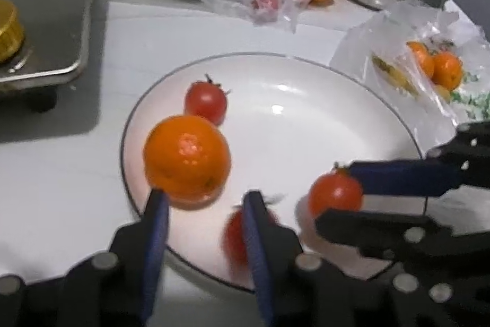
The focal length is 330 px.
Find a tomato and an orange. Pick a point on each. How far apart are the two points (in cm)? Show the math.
Tomato: at (206, 99), depth ≈ 20.1 cm
Orange: at (185, 151), depth ≈ 14.6 cm
Gap across the image ≈ 2.9 cm
Depth gap = 20.1 - 14.6 = 5.5 cm
Total distance = sqrt(gap across the image^2 + depth gap^2) = sqrt(2.9^2 + 5.5^2) = 6.2 cm
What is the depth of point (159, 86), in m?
0.206
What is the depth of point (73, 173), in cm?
19.0
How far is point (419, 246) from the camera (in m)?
0.088
